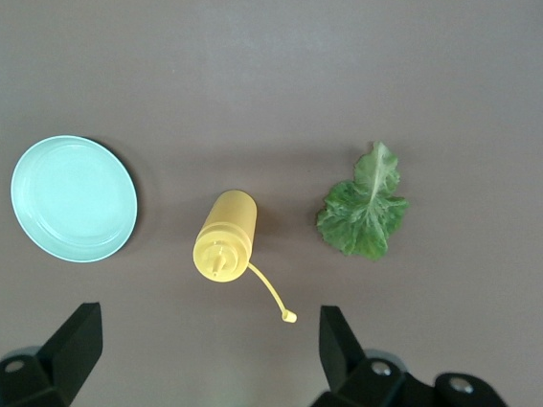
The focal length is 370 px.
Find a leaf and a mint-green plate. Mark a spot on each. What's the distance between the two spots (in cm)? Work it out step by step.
Leaf: pixel (361, 215), depth ≈ 52.7 cm
Mint-green plate: pixel (74, 195), depth ≈ 57.2 cm
Gap across the image ≈ 43.1 cm
Depth gap = 57.2 − 52.7 = 4.5 cm
Distance = √(gap across the image² + depth gap²) = √(43.1² + 4.5²) = 43.3 cm
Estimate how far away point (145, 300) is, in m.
0.61
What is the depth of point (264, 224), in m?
0.56
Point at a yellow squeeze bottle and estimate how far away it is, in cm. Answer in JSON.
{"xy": [224, 241], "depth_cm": 39.4}
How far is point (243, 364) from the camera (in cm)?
62.2
